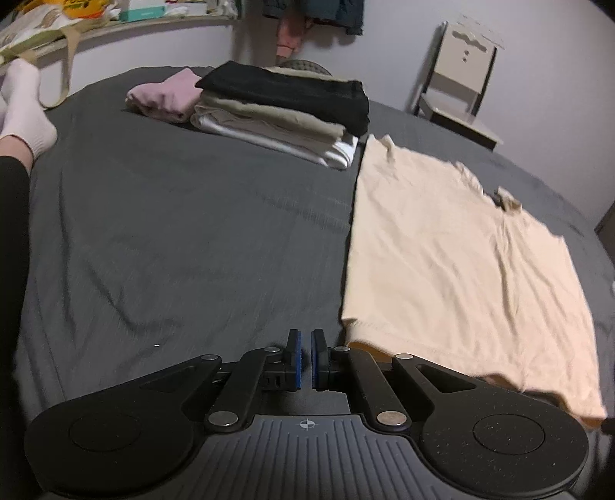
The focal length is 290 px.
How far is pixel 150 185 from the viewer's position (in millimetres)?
244

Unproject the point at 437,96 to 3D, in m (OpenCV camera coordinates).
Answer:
(0.743, -0.996, 1.336)

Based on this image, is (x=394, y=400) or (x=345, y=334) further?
(x=345, y=334)

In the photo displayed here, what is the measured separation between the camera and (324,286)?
0.211 metres

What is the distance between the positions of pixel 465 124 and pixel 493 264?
1172mm

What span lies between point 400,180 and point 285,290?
228mm

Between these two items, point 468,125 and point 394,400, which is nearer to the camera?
point 394,400

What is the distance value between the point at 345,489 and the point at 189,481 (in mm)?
29

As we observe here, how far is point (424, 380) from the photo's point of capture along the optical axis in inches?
3.00

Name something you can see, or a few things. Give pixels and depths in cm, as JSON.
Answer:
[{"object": "pink garment", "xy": [165, 96], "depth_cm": 31.5}, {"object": "chair", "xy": [457, 89], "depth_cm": 127.0}, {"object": "dark grey bed", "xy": [173, 231], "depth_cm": 21.4}]

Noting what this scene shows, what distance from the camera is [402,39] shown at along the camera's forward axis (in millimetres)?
1175

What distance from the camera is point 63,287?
0.158m

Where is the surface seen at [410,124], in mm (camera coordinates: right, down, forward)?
(205, -291, 510)

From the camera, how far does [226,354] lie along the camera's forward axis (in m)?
0.163

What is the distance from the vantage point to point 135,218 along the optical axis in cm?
21.4

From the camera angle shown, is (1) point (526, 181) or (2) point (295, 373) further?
(1) point (526, 181)

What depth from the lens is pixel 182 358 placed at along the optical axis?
0.506 ft

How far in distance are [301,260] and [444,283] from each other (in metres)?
0.131
